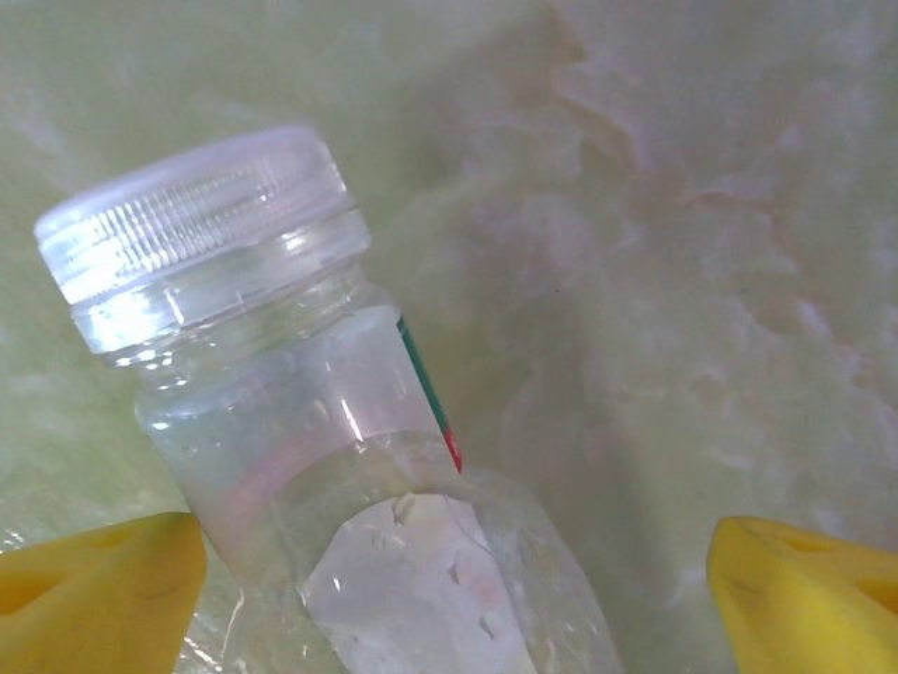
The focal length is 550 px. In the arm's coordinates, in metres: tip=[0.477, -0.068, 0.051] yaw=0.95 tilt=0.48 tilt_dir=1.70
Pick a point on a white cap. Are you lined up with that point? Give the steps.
White cap: at (260, 204)
Spot straight below the gripper: (455, 509)
Error right in the picture ≈ -0.030 m
Error up in the picture ≈ 0.050 m
Picture right, in the arm's axes = (cos(yaw), sin(yaw)) = (cos(0.95), sin(0.95)) = (0.582, 0.813)
Picture up, in the arm's axes = (-sin(yaw), cos(yaw)) = (-0.813, 0.582)
Move = error right × picture right + error up × picture up = -0.030 × (0.582, 0.813) + 0.050 × (-0.813, 0.582) = (-0.058, 0.005) m
Target = tip + move = (0.477, -0.068) + (-0.058, 0.005) = (0.419, -0.063) m
Length of the move = √((-0.058)² + 0.005²) = 0.058 m
Lined up (within 0.02 m)? 0.058 ≥ 0.02, so no
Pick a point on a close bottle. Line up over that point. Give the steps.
Close bottle: at (206, 273)
Spot straight below the gripper: (455, 509)
Error right in the picture ≈ -0.037 m
Error up in the picture ≈ 0.043 m
Picture right, in the arm's axes = (cos(yaw), sin(yaw)) = (cos(0.95), sin(0.95)) = (0.582, 0.813)
Picture up, in the arm's axes = (-sin(yaw), cos(yaw)) = (-0.813, 0.582)
Move = error right × picture right + error up × picture up = -0.037 × (0.582, 0.813) + 0.043 × (-0.813, 0.582) = (-0.056, -0.005) m
Target = tip + move = (0.477, -0.068) + (-0.056, -0.005) = (0.421, -0.073) m
Length of the move = √((-0.056)² + (-0.005)²) = 0.056 m
Lined up to begin with (within 0.02 m)? 0.056 ≥ 0.02, so no
